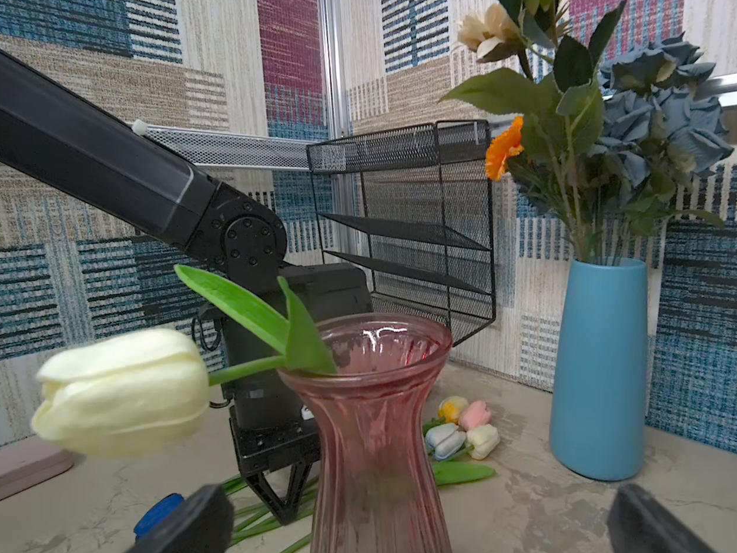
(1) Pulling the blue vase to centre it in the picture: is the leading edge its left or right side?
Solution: Left
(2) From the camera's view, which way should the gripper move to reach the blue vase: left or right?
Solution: Right
